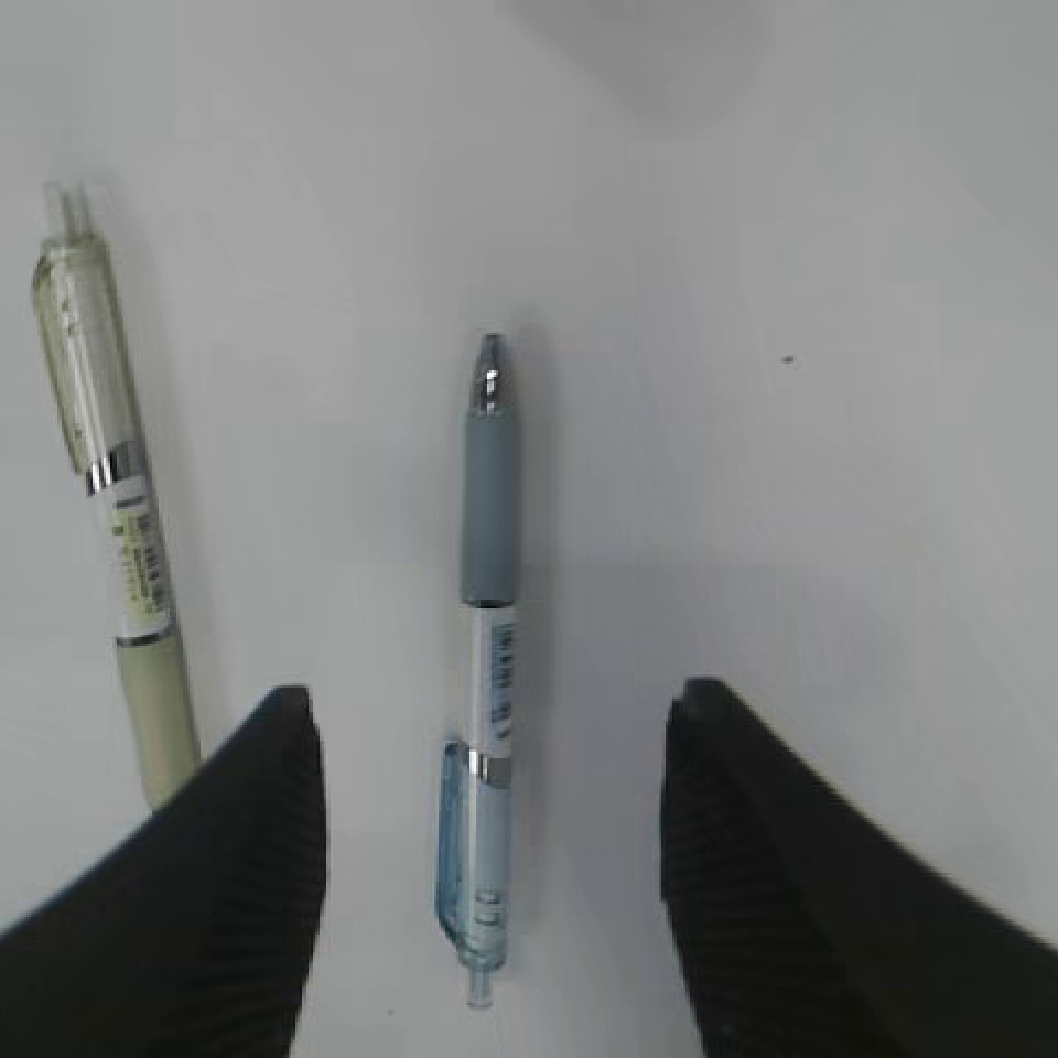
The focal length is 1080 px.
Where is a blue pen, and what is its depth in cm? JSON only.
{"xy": [488, 664], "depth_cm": 22.6}
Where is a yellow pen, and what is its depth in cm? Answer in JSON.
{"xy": [115, 554], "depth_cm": 22.7}
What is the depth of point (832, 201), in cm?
21.3
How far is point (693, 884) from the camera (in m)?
0.10
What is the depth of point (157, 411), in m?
0.23
